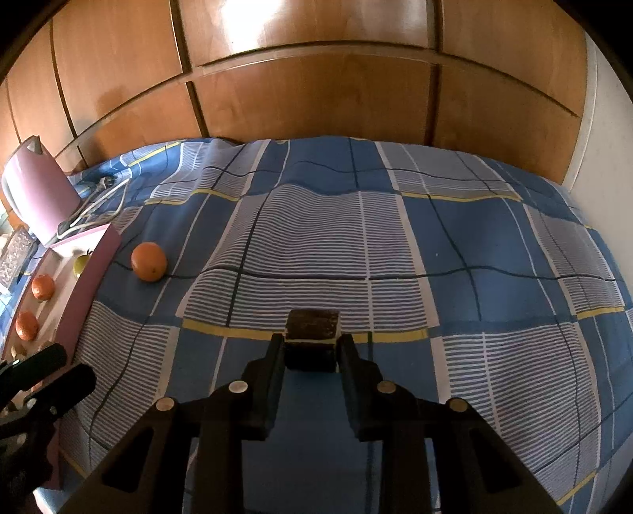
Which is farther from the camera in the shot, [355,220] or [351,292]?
[355,220]

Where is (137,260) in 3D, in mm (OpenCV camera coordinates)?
(-152, -14, 174)

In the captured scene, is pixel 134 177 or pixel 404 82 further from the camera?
pixel 134 177

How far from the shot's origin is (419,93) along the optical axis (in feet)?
0.89

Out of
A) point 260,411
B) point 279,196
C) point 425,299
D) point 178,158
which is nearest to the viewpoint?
point 260,411

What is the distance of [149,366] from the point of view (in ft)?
0.45

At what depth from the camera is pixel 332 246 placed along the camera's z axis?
192 millimetres

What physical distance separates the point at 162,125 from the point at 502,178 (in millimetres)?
578

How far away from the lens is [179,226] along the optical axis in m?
0.23

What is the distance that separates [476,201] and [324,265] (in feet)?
0.63

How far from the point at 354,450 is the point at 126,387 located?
156 millimetres

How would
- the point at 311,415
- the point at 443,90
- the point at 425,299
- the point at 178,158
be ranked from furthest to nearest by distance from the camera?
the point at 178,158, the point at 443,90, the point at 425,299, the point at 311,415

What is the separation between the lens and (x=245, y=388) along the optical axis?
74 mm

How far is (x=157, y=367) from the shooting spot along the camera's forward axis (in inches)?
5.35

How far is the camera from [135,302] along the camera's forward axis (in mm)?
174

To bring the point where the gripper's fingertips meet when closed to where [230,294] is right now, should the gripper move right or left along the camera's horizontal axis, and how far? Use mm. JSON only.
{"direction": "left", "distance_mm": 60}

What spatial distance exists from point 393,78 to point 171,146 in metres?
0.39

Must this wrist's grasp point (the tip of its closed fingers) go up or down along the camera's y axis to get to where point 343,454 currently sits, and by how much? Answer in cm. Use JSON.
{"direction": "down", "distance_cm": 5.5}

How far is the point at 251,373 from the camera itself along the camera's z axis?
0.09 metres

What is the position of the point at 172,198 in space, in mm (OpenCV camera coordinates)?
(-183, -103, 273)

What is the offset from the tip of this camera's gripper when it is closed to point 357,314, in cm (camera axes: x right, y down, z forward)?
(2.9, -1.1, 2.5)

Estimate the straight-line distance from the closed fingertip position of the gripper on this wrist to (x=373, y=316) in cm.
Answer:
4.6

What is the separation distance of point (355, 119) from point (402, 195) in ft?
0.63

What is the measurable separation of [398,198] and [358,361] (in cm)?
18.6

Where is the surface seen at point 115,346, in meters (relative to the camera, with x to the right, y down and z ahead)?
(-0.159, 0.058, 0.145)

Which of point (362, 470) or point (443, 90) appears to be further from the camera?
point (443, 90)

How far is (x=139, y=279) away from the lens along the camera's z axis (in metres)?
0.19
